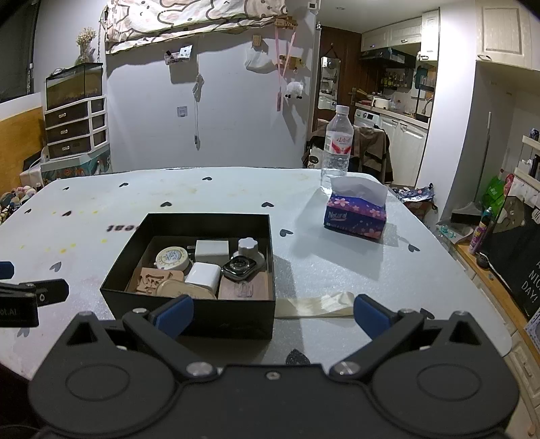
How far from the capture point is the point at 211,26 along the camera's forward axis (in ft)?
2.807

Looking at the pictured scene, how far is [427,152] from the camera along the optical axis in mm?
1617

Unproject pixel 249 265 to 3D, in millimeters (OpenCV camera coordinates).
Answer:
(-36, 42, 337)

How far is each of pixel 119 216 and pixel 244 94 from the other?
0.933 m

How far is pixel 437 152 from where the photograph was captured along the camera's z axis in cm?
150.2

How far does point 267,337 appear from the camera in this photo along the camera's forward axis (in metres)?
0.268

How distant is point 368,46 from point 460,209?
7.849ft

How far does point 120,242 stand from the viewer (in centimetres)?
40.0

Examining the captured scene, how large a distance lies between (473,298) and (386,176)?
110.5 cm

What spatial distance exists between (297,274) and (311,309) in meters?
0.072

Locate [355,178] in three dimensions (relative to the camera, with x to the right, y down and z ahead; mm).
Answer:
(150, -105, 451)

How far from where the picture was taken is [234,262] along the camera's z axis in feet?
1.115

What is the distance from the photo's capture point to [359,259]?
40.5cm

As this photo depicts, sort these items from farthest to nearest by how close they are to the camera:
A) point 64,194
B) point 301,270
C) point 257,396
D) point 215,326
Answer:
point 64,194
point 301,270
point 215,326
point 257,396

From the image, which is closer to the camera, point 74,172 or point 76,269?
point 76,269

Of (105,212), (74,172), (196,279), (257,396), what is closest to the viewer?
(257,396)

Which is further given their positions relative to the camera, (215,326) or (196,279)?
(196,279)

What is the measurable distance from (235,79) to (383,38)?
2.226 metres

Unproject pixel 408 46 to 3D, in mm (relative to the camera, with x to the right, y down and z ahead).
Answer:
(1300, -1838, 1673)

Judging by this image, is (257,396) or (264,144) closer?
(257,396)

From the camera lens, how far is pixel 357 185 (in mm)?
454

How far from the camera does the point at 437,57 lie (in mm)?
1247

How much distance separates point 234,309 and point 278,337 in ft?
0.241
